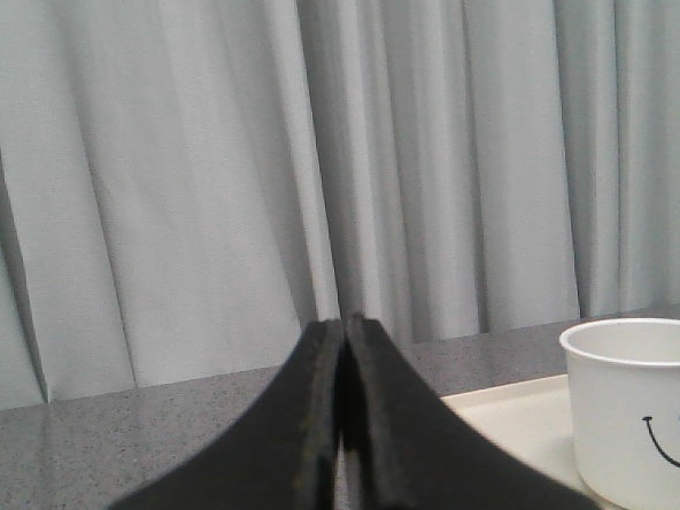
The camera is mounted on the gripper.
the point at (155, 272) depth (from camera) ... 62.8 centimetres
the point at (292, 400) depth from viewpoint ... 8.5 centimetres
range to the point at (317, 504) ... 6.9 centimetres
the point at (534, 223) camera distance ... 70.9 centimetres
